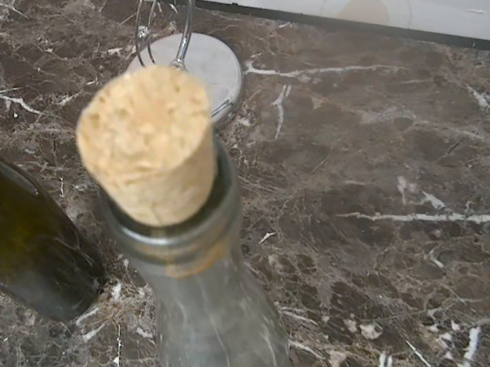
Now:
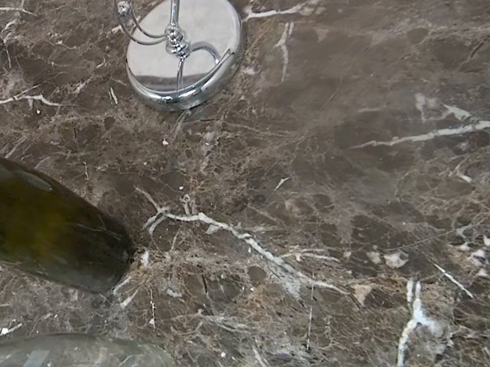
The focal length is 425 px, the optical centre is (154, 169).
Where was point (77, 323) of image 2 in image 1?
[30, 350]
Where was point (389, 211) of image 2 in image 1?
[367, 283]
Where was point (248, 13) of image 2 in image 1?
[249, 67]
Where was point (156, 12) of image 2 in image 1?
[161, 44]
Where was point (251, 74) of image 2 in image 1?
[246, 126]
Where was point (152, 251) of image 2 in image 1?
[125, 284]
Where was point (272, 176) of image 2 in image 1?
[258, 228]
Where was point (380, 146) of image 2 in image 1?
[363, 218]
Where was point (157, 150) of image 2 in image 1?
hidden
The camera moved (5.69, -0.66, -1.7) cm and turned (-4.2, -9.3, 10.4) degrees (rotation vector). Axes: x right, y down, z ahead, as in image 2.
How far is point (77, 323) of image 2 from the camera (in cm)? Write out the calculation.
In image 1: (30, 350)
Lens distortion: small, but non-square pixels can throw off triangulation
Depth by eye ≈ 43.7 cm
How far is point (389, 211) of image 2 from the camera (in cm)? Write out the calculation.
In image 1: (367, 283)
Lens distortion: small, but non-square pixels can throw off triangulation
Depth by eye ≈ 35.3 cm
